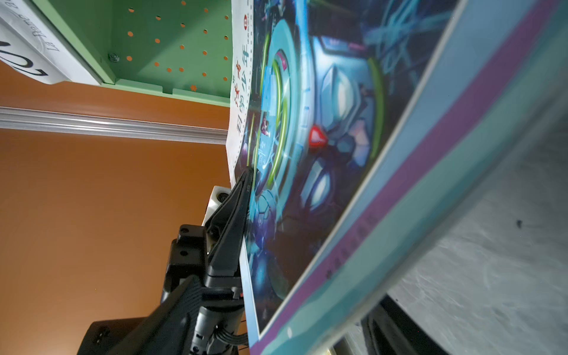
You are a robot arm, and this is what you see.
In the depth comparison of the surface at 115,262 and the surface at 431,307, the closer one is the surface at 431,307.
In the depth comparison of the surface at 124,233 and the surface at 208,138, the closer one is the surface at 124,233.
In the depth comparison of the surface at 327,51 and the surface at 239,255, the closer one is the surface at 327,51.
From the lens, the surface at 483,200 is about 0.131 m away.
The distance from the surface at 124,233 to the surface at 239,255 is 0.641 m.
